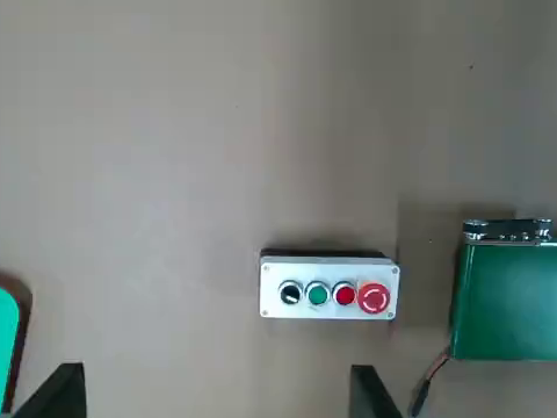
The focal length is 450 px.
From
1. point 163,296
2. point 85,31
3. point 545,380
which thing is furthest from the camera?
point 545,380

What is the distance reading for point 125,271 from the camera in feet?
1.990

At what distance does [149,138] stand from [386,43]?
323 mm

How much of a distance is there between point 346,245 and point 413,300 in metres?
0.125

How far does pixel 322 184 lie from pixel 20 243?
0.419 meters

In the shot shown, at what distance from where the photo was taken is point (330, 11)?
56.7cm

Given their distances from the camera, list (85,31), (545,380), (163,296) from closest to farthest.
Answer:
1. (85,31)
2. (163,296)
3. (545,380)

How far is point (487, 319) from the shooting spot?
1.912 feet

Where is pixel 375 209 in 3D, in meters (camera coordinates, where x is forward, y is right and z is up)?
(0.613, 0.128, -0.001)

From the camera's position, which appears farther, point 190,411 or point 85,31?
point 190,411

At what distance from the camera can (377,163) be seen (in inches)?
23.75

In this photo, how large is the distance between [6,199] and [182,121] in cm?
26.2

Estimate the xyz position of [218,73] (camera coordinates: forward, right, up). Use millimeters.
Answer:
(571, -76, 170)

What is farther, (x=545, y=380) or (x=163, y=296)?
(x=545, y=380)

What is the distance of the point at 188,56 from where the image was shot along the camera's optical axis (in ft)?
1.852

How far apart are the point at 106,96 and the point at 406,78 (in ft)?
1.256

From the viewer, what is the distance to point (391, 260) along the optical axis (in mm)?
626

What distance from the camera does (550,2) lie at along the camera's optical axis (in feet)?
1.913

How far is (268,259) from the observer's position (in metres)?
0.563

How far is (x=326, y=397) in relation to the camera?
0.657 meters

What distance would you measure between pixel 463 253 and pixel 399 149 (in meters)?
0.154

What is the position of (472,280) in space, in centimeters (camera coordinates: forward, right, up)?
(57.4, 24.0, -8.9)

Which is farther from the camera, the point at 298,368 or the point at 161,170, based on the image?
the point at 298,368
